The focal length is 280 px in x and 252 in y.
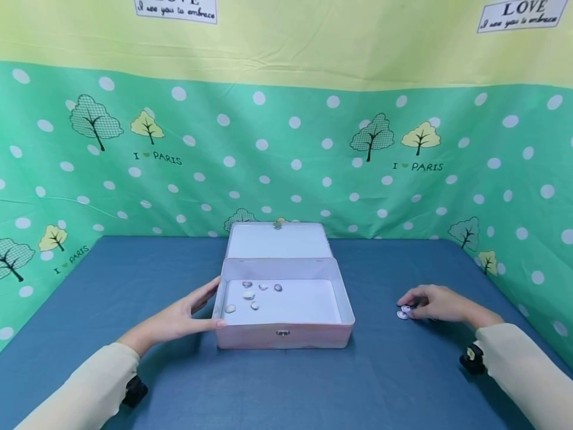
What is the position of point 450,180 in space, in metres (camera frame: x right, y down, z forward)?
(0.400, -0.093, 0.705)

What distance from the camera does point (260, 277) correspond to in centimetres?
63.5

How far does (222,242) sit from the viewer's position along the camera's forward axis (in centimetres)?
78.0

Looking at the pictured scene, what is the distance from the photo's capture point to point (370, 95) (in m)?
0.598

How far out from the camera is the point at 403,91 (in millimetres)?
604

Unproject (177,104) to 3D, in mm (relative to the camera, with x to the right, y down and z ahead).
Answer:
(-216, -239, 536)

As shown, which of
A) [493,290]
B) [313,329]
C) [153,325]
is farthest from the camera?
[493,290]

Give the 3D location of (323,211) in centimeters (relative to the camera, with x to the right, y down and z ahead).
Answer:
(9.7, -1.0, 74.2)

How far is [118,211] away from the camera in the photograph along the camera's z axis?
2.352ft

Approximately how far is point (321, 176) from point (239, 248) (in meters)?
0.276

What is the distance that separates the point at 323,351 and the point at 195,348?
0.757 feet

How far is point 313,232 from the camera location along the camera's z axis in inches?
28.50

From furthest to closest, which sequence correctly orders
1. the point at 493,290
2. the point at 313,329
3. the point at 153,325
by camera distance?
the point at 493,290 > the point at 313,329 > the point at 153,325

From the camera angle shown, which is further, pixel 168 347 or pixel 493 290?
pixel 493 290

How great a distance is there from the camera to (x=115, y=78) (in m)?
0.527

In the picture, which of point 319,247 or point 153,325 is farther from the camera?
point 319,247

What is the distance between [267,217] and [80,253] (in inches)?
19.94

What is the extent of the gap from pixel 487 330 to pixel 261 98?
23.06 inches

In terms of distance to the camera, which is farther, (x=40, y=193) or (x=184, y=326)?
(x=40, y=193)

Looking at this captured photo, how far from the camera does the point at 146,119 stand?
575 millimetres

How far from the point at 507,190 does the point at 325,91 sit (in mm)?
456

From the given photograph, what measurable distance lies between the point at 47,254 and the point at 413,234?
92.6cm

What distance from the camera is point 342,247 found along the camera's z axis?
0.768 meters
